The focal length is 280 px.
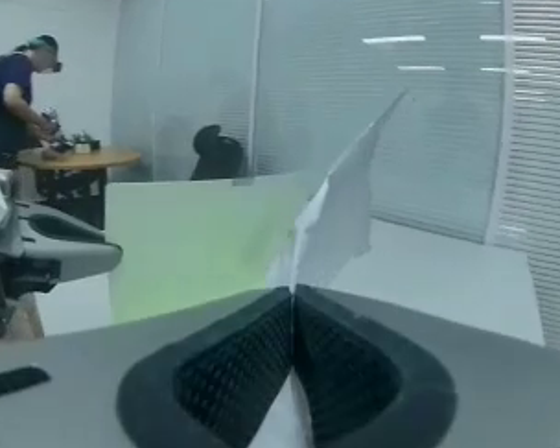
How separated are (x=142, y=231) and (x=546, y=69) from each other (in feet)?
3.56

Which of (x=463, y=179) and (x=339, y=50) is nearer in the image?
(x=463, y=179)

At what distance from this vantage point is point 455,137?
79.0 centimetres

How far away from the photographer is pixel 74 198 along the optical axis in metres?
2.08

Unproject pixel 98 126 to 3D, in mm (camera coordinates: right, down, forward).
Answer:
(-1979, -956, 2590)

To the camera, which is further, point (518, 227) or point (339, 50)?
point (339, 50)

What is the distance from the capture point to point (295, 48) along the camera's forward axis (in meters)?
1.08

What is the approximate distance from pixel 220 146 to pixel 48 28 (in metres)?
2.55

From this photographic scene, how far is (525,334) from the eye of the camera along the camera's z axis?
0.41 metres

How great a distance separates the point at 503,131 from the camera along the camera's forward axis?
68.8 centimetres

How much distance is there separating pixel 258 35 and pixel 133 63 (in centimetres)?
164.4

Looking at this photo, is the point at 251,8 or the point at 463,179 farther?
the point at 251,8

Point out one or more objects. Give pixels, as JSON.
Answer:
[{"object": "person", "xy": [17, 98]}, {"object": "green folder", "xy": [196, 238]}]

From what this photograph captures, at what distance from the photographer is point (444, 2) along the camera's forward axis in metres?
0.66

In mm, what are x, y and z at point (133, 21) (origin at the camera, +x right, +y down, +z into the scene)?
(-1447, -1837, 2021)

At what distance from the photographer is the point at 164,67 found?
177.8 cm

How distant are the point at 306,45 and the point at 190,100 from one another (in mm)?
926

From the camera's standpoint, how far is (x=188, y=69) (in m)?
1.59
